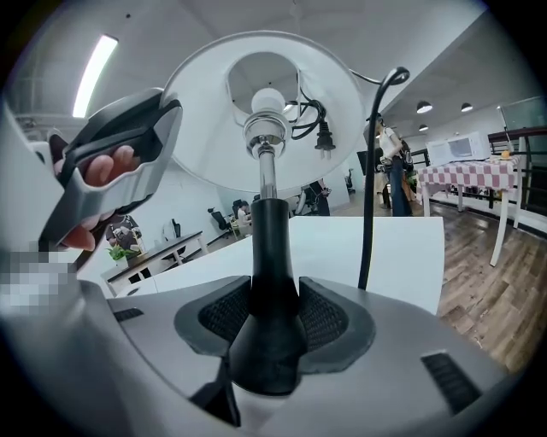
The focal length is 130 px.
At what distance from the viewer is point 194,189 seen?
12.806ft

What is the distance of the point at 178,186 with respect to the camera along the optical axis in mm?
3317

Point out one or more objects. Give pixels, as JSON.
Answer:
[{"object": "shade", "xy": [343, 102]}, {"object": "bulb", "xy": [267, 106]}, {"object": "black stem", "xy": [272, 256]}]

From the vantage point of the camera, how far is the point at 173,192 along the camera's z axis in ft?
10.303

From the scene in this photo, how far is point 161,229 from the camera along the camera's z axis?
8.508ft

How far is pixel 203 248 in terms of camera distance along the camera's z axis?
156.8 centimetres

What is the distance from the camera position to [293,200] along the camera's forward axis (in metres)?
3.698

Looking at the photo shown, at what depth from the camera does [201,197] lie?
4.123m
